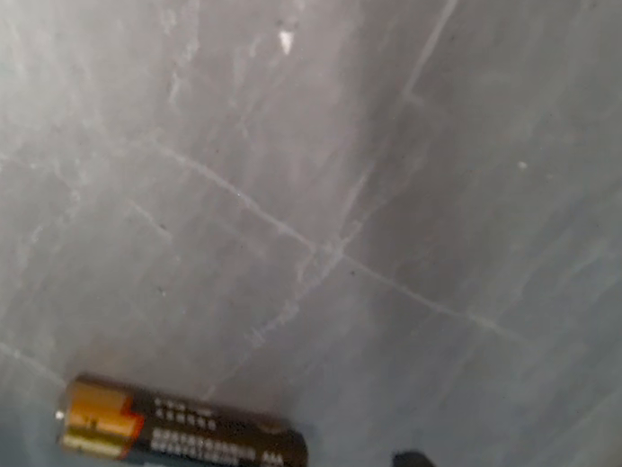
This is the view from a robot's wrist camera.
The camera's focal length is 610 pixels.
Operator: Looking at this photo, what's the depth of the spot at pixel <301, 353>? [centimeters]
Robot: Approx. 11.5 centimeters
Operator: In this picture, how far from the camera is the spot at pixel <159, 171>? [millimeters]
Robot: Approx. 94 millimeters
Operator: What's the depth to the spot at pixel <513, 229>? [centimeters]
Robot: Approx. 11.8 centimeters
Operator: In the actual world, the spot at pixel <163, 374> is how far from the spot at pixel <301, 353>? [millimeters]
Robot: Approx. 25 millimeters
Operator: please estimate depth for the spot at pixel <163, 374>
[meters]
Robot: Approx. 0.108 meters
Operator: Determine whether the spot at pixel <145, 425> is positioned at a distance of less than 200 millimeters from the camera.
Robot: Yes
